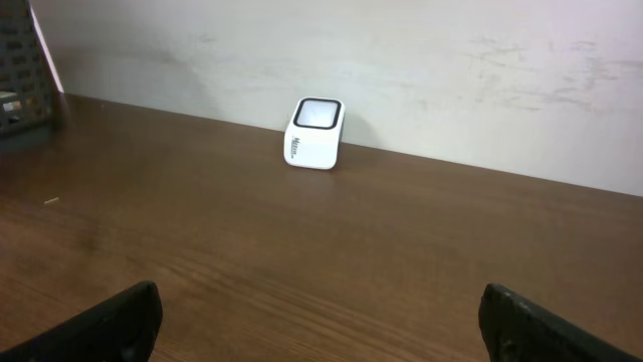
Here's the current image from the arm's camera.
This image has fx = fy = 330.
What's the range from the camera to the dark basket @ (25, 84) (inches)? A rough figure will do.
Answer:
22 in
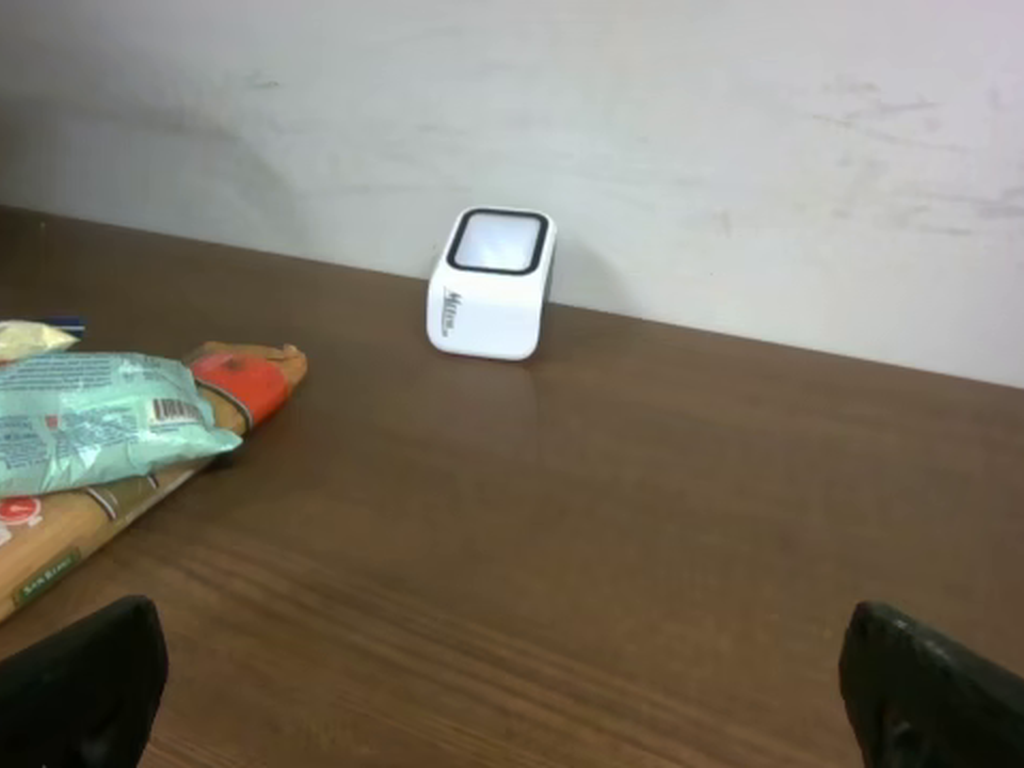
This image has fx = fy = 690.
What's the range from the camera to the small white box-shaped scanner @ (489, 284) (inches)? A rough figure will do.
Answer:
21 in
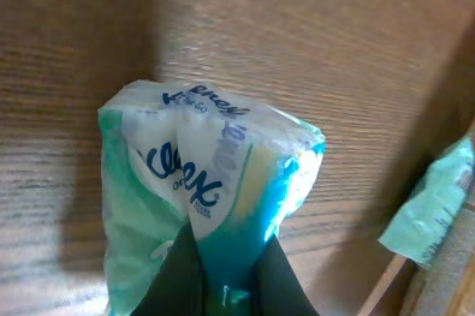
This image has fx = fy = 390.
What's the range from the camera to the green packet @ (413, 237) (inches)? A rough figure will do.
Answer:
9 in
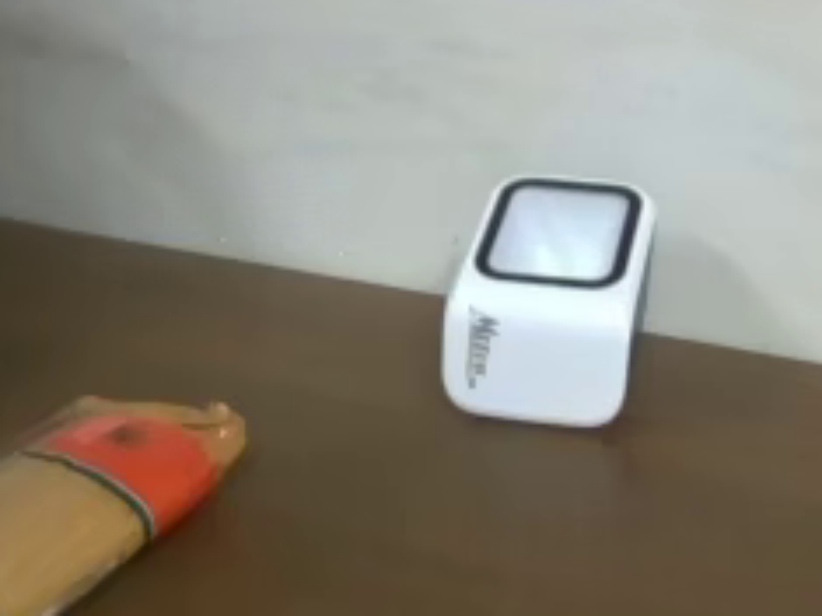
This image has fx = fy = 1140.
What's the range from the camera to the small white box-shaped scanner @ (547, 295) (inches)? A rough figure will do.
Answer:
21 in
